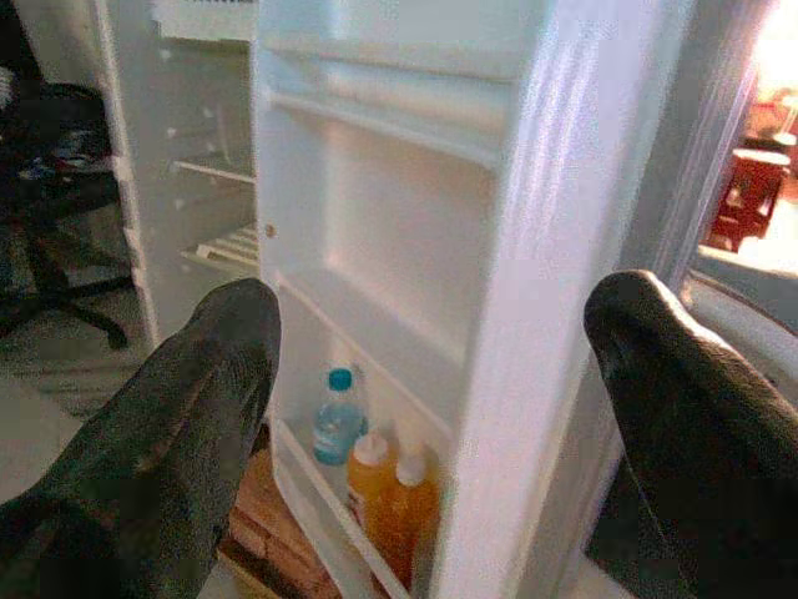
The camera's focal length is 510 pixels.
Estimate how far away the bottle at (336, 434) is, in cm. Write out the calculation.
True span ≈ 9.9 cm
Opposite edges: (327, 465), (351, 387)
Span in the image = √((351 − 327)² + (465 − 387)²) = 82 px
Depth = focal length × true span ÷ span in the image = 510 × 9.9 ÷ 82 = 61.6 cm
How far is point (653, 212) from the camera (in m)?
0.251
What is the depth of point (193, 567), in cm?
6.7
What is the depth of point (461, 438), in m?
0.294
